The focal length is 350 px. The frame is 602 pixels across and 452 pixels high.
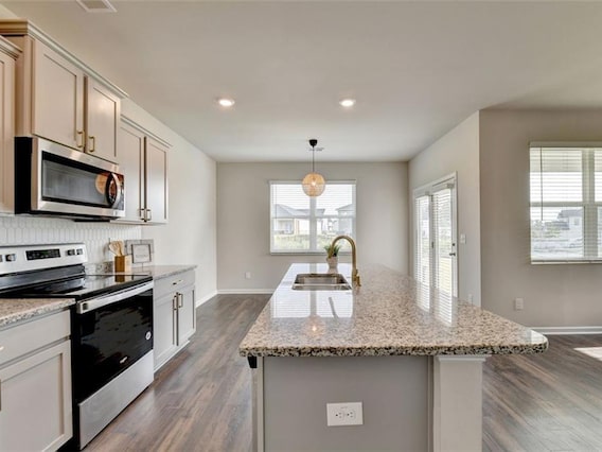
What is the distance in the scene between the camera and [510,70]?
2903 mm

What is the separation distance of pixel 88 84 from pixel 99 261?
4.95 ft

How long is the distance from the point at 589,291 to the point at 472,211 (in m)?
1.58

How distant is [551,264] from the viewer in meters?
3.87

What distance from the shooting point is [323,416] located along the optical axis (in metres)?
1.16

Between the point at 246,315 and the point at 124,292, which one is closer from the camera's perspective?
the point at 124,292

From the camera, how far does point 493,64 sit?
279 cm

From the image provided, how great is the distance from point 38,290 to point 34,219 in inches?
21.9

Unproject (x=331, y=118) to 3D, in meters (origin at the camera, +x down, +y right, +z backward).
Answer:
(-1.28, 0.36, -4.10)

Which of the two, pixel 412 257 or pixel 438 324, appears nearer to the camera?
pixel 438 324

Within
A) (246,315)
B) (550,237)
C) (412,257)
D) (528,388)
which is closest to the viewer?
(528,388)

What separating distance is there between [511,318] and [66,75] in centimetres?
463

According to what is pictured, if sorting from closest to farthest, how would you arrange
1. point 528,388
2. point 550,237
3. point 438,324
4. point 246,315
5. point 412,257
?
point 438,324 → point 528,388 → point 550,237 → point 246,315 → point 412,257

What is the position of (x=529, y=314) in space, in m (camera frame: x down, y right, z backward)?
(1.00, 2.59, -3.89)

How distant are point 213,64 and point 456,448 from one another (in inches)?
112

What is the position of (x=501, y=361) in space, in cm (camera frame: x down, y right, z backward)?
(125, 185, -316)

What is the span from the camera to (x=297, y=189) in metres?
6.70

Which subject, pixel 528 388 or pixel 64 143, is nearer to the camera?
pixel 64 143

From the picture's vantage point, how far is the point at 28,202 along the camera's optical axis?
181 cm

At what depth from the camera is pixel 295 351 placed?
1.04 metres

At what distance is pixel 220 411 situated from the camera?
2.32m

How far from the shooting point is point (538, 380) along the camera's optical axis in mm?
2726

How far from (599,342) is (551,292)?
2.06 ft
